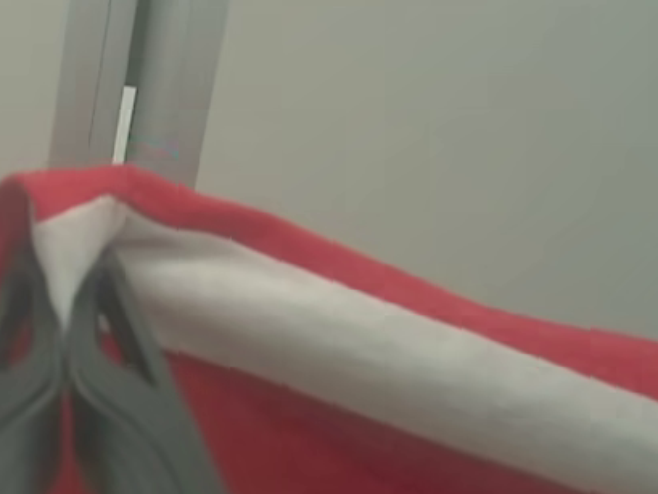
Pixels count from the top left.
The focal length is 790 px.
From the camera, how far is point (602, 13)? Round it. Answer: 0.43 metres
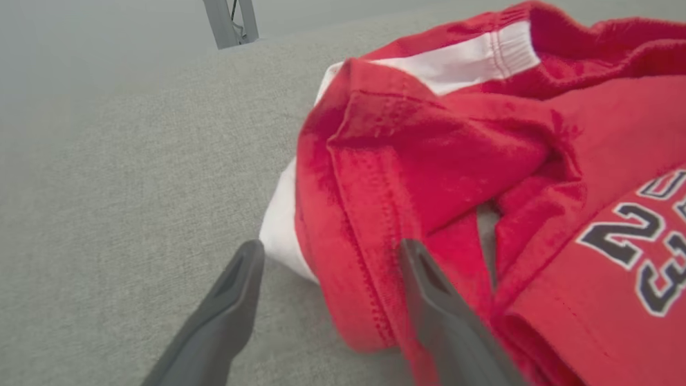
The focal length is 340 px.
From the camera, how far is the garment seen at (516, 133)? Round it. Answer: 0.13 metres
